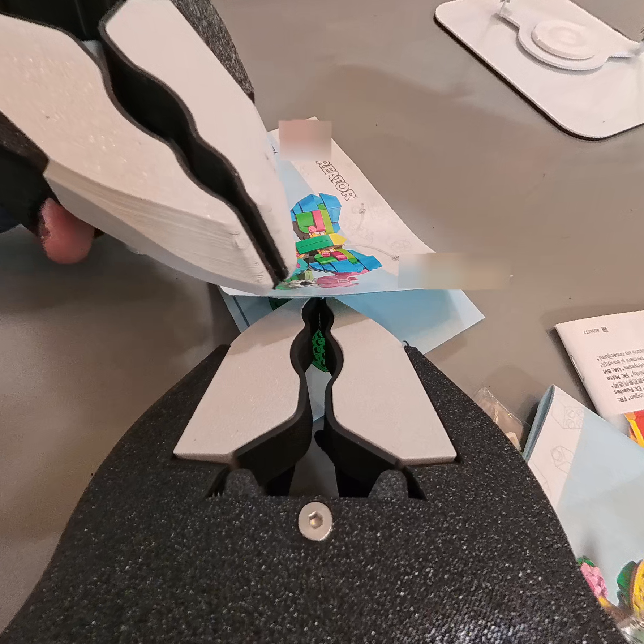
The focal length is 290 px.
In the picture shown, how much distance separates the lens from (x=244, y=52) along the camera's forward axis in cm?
26.2

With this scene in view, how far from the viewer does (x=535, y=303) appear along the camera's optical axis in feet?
0.585

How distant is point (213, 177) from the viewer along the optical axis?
8.5cm

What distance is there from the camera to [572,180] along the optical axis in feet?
0.725

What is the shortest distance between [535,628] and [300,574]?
3.2 cm

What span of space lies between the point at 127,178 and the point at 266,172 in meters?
0.036

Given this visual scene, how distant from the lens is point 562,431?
13.4 centimetres

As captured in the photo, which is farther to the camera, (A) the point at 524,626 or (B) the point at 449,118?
(B) the point at 449,118

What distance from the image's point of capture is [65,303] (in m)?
0.161

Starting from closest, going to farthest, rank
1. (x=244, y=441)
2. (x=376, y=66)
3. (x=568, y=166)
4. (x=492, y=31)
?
(x=244, y=441) < (x=568, y=166) < (x=376, y=66) < (x=492, y=31)

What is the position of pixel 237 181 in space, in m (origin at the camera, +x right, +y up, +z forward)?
(-0.023, 0.039, 0.080)

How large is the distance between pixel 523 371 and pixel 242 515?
16.6cm

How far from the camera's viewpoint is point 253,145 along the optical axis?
0.086 meters

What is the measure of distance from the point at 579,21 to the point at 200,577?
1.737ft

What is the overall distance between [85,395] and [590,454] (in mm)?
238

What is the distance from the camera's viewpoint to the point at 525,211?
0.206 metres

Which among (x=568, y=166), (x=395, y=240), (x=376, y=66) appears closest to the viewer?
(x=395, y=240)

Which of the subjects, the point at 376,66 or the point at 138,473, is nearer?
the point at 138,473

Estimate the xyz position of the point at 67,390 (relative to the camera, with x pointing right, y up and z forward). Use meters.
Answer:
(-0.127, -0.034, 0.143)

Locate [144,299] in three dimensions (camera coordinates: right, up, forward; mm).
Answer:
(-102, 13, 165)

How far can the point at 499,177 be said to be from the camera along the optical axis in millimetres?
218

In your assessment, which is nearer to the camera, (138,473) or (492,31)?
(138,473)

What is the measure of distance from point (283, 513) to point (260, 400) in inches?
1.18
